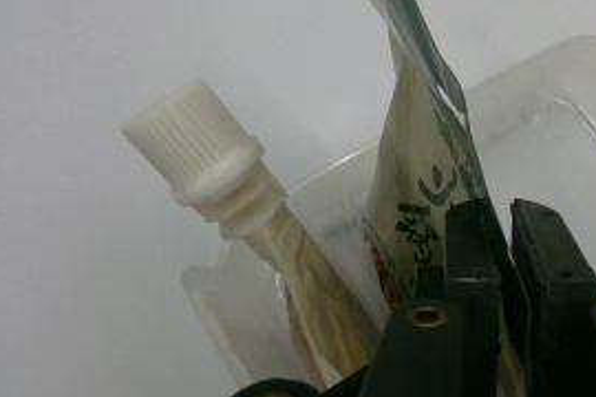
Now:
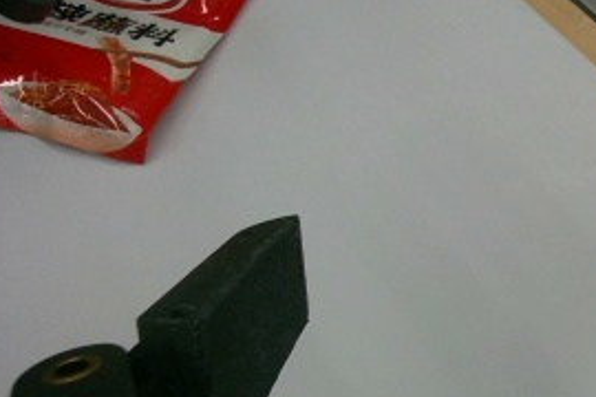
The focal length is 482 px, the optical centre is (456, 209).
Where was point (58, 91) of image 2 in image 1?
out of view
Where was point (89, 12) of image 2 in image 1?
out of view
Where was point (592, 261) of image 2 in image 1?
out of view
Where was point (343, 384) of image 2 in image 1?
[122, 38]
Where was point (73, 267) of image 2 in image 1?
out of view
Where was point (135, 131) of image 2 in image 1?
out of view
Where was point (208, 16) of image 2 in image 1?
out of view
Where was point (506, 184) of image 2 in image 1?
out of view
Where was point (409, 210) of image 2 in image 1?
out of view
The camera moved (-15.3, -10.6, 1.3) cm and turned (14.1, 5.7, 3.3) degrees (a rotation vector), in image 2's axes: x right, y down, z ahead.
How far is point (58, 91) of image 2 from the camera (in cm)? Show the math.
Same point in image 1: out of view, so can't triangulate
Estimated depth ≈ 26.6 cm
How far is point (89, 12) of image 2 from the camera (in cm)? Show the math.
Same point in image 1: out of view, so can't triangulate
Estimated depth ≈ 31.3 cm
